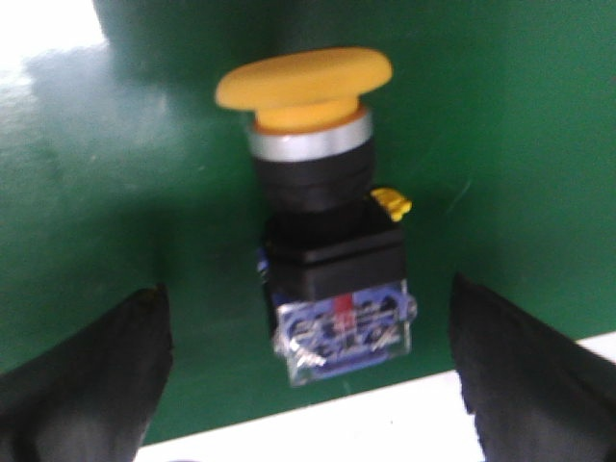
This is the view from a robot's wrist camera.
1. Estimate the camera's range to pixel column 49, row 39. Answer in a sentence.
It's 0.107 meters away.
2. How far into the scene is pixel column 38, row 44, counting from the camera? Tell me briefly.
Estimated at 0.107 meters.
3. Depth of pixel column 457, row 343 from the viewer? Tell me briefly.
Close to 0.109 meters.
4. From the camera, how far is pixel column 162, row 144? Tell me briefly.
About 0.120 meters from the camera.
